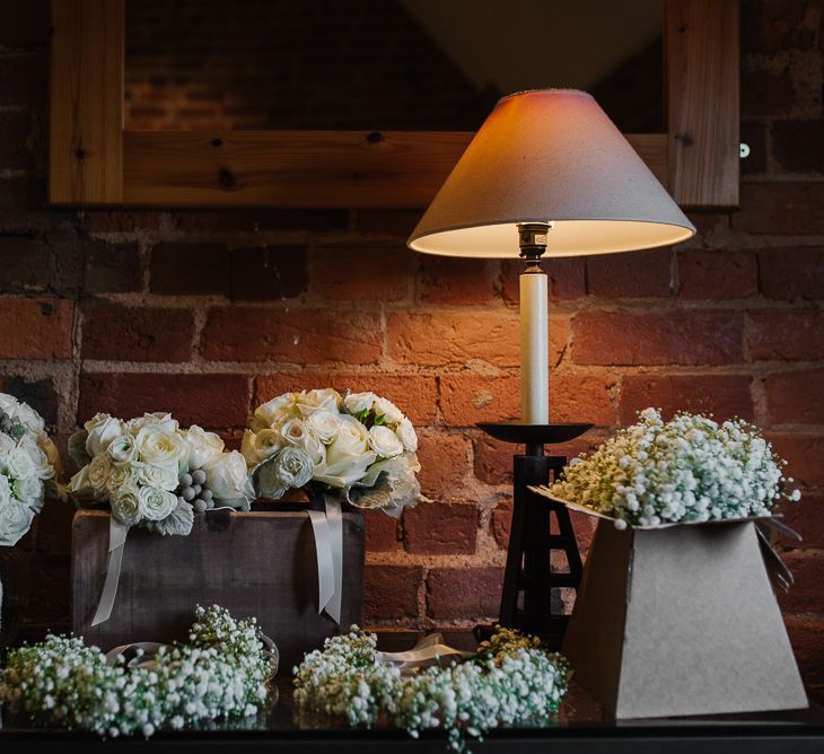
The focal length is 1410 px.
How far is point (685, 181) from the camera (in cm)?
176.1
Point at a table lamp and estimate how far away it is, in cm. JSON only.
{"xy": [534, 216], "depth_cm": 143.0}
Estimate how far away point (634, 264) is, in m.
1.795
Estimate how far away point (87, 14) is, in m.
1.756
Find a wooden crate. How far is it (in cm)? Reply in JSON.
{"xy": [218, 576], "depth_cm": 146.5}
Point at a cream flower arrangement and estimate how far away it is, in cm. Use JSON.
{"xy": [432, 690], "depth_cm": 128.2}
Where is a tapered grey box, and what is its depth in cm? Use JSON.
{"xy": [682, 623], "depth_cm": 132.5}
